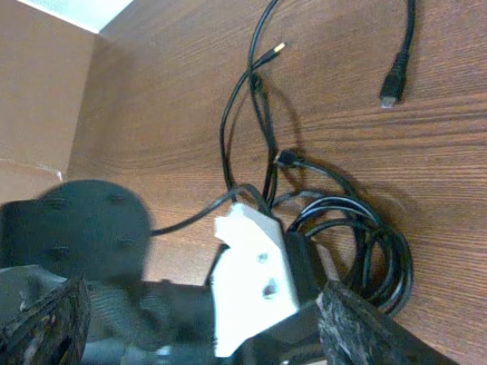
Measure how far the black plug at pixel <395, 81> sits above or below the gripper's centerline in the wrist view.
0.5 inches up.

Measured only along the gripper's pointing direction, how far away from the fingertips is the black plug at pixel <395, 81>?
Roughly 8.6 inches.

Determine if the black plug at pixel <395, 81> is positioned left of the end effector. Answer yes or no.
No.

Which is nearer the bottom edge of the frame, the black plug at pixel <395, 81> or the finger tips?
The finger tips.

